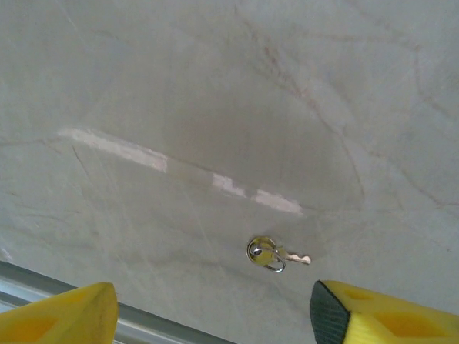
Which horizontal direction in the frame should the gripper slide to line up with the small silver key at (276, 254)?
Options: right | left
right
Is the aluminium rail at (159, 336) right of the claw?
Options: No | Yes
No
Does the small silver key at (276, 254) need to move down or up in the image so that it reaches the aluminium rail at (159, 336)?
Options: down | up
down
